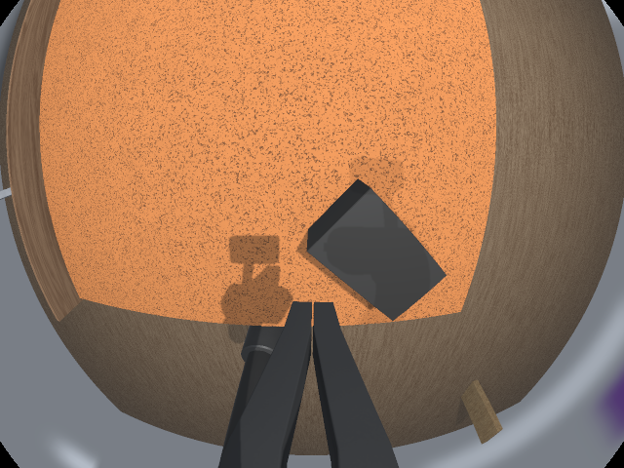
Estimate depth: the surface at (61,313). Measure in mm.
356 millimeters
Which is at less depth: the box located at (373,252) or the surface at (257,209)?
the box located at (373,252)
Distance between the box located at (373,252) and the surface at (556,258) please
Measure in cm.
256 centimeters
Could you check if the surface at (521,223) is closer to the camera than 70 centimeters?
nope
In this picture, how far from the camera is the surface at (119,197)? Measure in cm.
34 centimeters
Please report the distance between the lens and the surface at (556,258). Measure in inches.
54 inches
